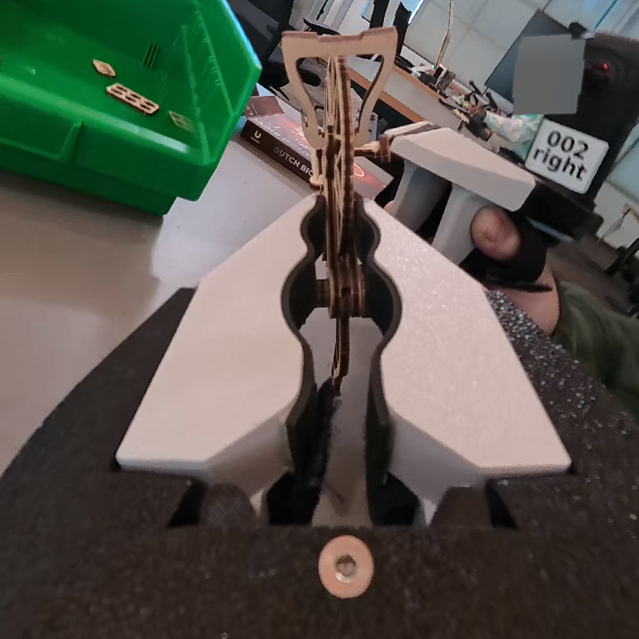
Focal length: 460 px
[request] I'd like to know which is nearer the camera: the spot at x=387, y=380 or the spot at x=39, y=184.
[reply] The spot at x=387, y=380
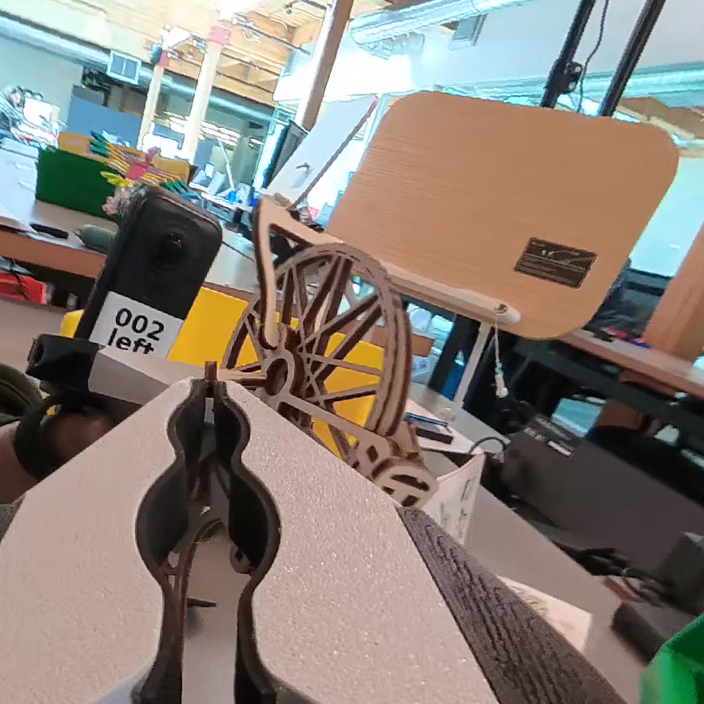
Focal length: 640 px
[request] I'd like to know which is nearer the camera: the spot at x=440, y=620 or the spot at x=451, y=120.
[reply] The spot at x=440, y=620
